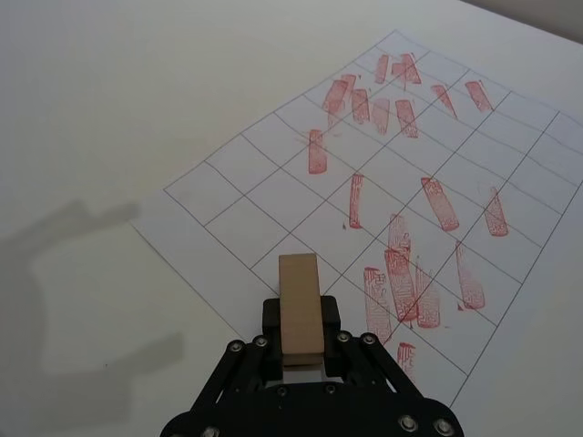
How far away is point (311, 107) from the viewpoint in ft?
0.778

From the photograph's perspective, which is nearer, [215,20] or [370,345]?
[370,345]

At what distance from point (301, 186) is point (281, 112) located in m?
0.057

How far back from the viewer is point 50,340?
176mm

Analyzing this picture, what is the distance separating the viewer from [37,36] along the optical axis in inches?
10.92

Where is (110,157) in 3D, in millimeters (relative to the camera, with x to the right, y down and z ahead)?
(-113, -39, 225)

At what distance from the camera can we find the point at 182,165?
22.1cm

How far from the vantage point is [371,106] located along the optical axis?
0.237 meters

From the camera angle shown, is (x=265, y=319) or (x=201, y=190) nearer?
(x=265, y=319)

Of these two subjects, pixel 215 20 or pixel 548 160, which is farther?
pixel 215 20

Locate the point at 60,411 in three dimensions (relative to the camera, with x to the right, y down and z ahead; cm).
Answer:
(-10.8, 9.0, 16.6)

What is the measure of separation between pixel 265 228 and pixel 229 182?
0.037 meters

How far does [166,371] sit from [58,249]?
0.093m

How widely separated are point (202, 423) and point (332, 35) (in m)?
0.265

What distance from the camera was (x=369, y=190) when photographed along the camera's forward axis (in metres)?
0.209

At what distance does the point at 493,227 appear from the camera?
0.650 ft

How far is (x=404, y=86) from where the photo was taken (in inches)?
9.61

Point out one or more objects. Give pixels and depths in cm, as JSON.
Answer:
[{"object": "stamp", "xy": [299, 301], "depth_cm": 16.1}]
